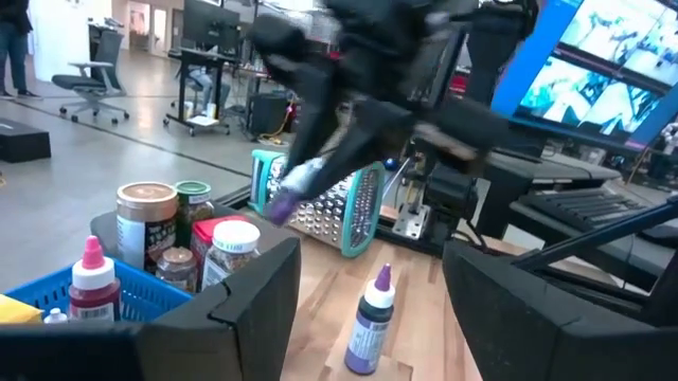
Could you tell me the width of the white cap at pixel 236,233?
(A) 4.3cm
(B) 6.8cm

(A) 4.3cm

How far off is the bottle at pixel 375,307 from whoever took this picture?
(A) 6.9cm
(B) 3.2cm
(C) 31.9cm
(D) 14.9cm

(C) 31.9cm

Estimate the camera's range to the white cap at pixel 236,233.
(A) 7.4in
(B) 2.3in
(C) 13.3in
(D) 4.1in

(C) 13.3in

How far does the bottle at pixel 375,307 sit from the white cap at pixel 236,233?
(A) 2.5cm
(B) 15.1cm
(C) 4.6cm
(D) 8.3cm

(B) 15.1cm

